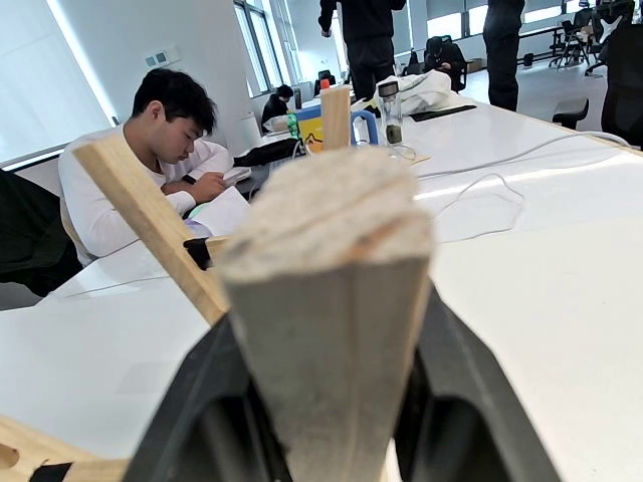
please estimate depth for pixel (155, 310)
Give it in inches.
Pixel (155, 310) is at a depth of 19.0 in.
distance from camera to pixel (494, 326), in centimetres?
The estimated depth of pixel (494, 326) from the camera is 29.8 cm.
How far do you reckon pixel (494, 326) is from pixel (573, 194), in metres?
The direct distance between pixel (494, 326) and pixel (573, 194) works out to 0.329 m.
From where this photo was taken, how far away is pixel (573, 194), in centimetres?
Seen from the camera, pixel (573, 194) lies at a depth of 47.7 cm.
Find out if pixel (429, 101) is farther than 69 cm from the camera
yes
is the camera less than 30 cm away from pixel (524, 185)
no
